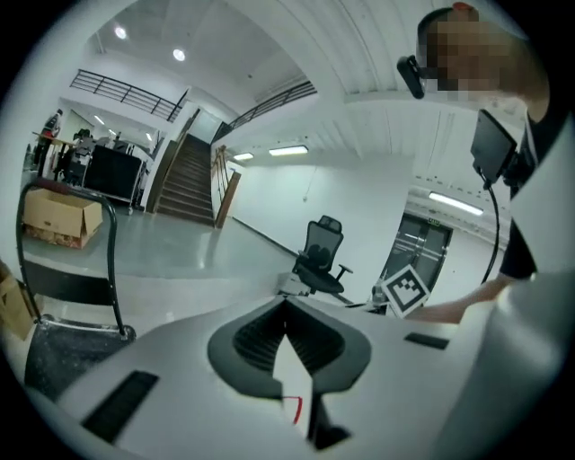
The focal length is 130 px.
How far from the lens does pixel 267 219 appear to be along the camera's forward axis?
144.69 inches

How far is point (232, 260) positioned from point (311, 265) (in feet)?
3.237

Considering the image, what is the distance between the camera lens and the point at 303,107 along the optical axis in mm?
1755

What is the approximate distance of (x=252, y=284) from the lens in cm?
137.7

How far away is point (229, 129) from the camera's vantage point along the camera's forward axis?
4.892m

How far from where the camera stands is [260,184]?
4.161 meters

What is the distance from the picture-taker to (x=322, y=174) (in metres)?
2.825

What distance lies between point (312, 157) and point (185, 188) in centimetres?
310.8

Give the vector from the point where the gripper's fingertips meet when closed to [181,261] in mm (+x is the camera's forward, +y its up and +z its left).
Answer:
(953, -239, 966)

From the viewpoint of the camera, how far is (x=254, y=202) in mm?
4178

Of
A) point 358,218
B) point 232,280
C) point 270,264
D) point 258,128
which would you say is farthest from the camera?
point 258,128

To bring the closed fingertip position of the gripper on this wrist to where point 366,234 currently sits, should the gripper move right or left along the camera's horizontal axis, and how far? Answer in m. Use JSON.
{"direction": "right", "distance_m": 1.346}

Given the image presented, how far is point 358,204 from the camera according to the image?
224.5cm

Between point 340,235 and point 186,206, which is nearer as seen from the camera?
point 340,235

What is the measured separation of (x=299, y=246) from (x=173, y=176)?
3402mm

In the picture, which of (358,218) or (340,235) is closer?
(340,235)

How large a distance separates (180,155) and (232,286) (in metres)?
4.306

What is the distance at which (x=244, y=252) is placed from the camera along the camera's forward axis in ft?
6.734

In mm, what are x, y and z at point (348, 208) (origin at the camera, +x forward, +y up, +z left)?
(2363, 398, -1156)

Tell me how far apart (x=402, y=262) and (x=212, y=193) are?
6.052m

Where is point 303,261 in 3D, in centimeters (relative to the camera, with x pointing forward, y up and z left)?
(166.6, -39.6, -22.1)

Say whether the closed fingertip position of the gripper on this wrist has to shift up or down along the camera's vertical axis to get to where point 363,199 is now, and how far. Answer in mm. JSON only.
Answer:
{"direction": "up", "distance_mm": 615}

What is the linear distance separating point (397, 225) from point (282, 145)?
3265 mm

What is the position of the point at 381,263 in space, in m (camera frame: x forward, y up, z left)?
(1.860, -0.529, -1.517)

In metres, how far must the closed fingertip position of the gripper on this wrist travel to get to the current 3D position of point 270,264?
1.919

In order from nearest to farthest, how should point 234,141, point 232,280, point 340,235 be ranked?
point 232,280, point 340,235, point 234,141
